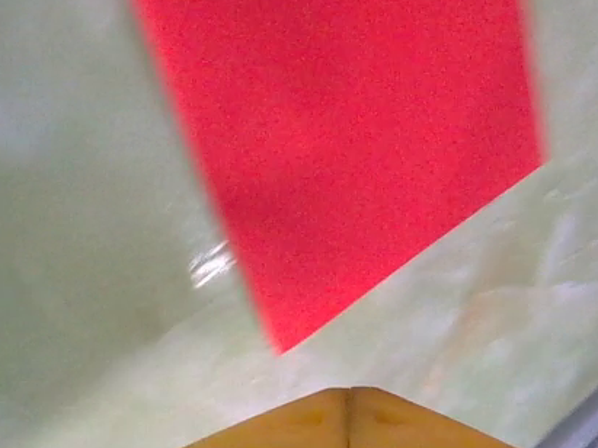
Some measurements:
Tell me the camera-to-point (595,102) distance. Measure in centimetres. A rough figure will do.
17 centimeters
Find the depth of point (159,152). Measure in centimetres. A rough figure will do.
10 centimeters
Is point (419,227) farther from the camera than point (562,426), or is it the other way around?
point (562,426)
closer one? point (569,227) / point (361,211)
point (361,211)
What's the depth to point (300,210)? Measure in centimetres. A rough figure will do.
12 centimeters
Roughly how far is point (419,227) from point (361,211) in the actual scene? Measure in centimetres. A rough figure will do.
2 centimeters
